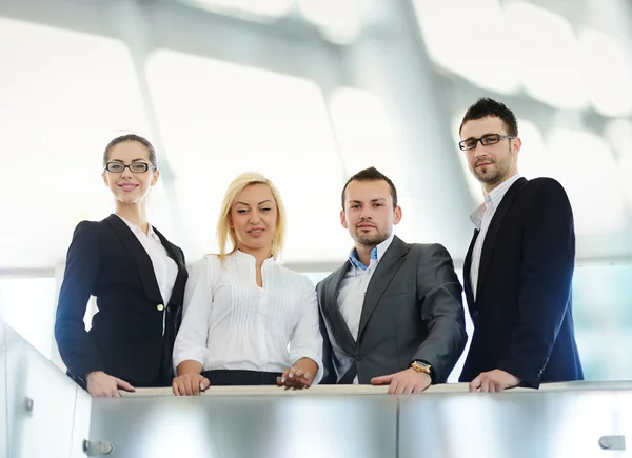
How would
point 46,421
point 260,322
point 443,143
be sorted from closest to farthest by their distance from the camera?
point 46,421 → point 260,322 → point 443,143

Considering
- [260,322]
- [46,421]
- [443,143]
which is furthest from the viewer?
[443,143]

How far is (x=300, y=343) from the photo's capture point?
358 centimetres

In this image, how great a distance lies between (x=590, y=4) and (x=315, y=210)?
9.19 feet

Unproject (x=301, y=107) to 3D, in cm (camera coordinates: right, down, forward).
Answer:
(-12, -99, 855)

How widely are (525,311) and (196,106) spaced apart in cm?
576

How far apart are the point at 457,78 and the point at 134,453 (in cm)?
574

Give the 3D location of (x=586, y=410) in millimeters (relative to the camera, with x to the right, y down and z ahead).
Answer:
(762, 511, 2943)

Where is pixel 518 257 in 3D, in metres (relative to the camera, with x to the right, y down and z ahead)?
(0.66, 0.09, 3.38)

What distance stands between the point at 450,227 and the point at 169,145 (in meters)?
2.47

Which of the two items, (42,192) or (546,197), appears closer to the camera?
(546,197)

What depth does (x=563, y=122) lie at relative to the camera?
8445mm

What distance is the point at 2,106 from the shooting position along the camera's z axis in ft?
28.1

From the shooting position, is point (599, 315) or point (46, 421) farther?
point (599, 315)

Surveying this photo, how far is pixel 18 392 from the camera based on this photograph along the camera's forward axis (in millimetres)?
2859

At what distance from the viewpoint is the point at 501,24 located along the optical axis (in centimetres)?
810

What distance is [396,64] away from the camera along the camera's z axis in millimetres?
8258

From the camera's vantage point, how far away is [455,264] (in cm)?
893

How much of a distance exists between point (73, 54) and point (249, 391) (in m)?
5.78

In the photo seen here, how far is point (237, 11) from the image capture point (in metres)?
8.26

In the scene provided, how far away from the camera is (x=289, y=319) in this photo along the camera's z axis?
11.8 feet

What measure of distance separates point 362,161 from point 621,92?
7.16 ft

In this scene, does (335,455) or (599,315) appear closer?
(335,455)
